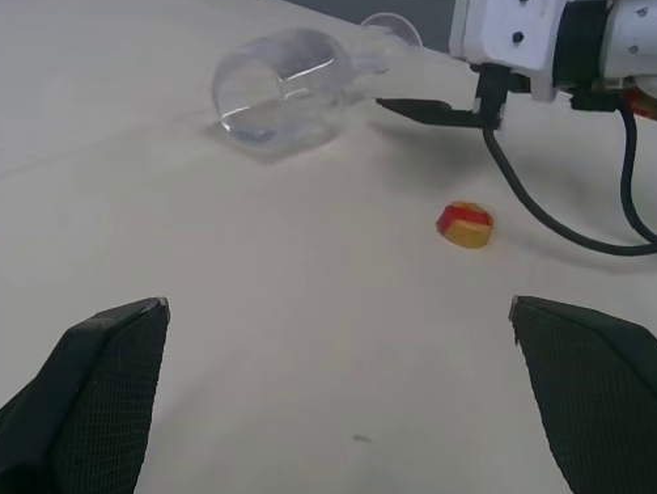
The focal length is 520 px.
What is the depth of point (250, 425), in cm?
17.7
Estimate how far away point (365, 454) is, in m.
0.178
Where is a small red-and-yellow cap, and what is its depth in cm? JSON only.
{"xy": [465, 223], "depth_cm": 28.7}
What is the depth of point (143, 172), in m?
0.305
